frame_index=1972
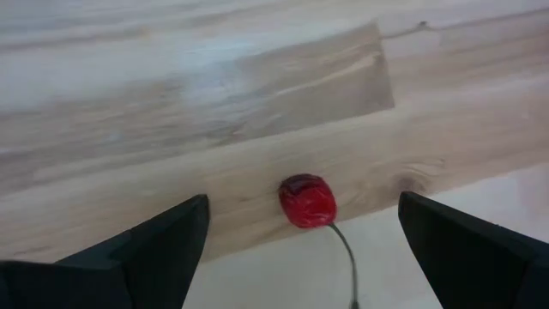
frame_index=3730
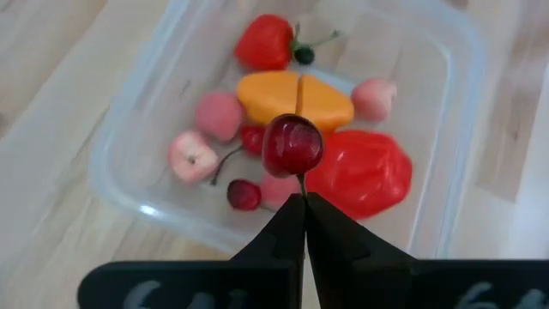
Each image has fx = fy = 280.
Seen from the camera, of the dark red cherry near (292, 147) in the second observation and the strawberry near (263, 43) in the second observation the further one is the strawberry.
